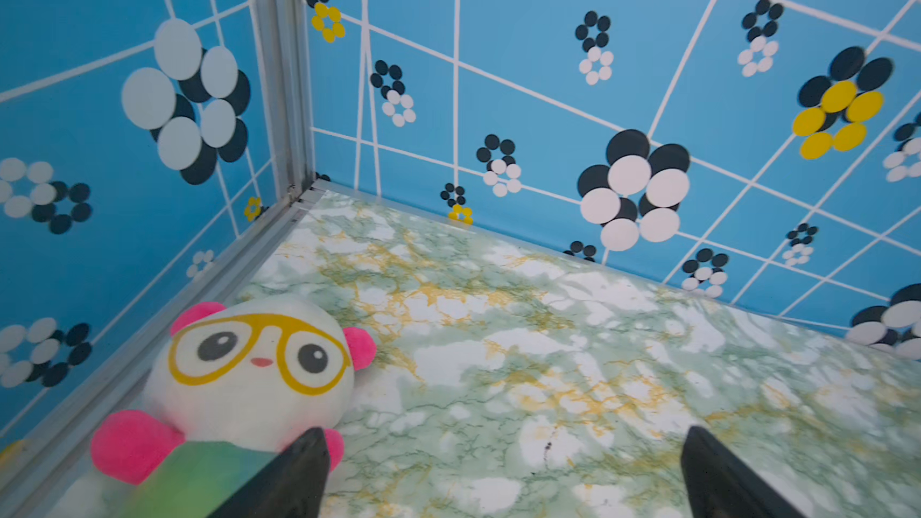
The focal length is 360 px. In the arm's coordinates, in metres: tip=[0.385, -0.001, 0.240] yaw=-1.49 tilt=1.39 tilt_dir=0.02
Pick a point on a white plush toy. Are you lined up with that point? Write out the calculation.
White plush toy: pixel (249, 363)
Going straight down, the gripper lands: below the image
Gap right in the image ~ -0.124 m
Gap up in the image ~ 0.096 m
Image right, in the arm's axes = (cos(yaw), sin(yaw)) = (cos(-1.49), sin(-1.49)) = (0.081, -0.997)
Image up, in the arm's axes = (-sin(yaw), cos(yaw)) = (0.997, 0.081)
Move = gap right * image right + gap up * image up = -0.124 * (0.081, -0.997) + 0.096 * (0.997, 0.081) = (0.086, 0.131) m
Goal = tip + move = (0.385, -0.001) + (0.086, 0.131) = (0.471, 0.130) m
Distance to move = sqrt(0.086**2 + 0.131**2) = 0.157 m
Lined up (within 0.02 m)? 0.157 >= 0.02, so no
